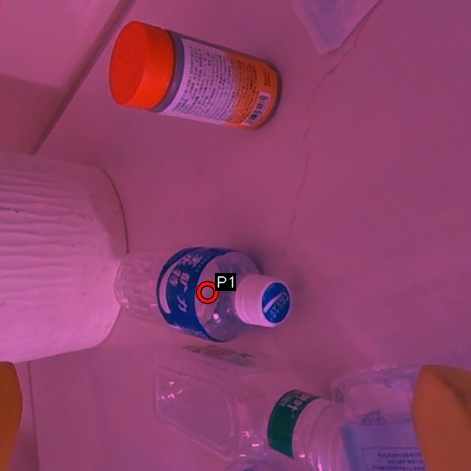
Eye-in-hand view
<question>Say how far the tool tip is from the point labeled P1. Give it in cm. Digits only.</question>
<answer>22.1</answer>
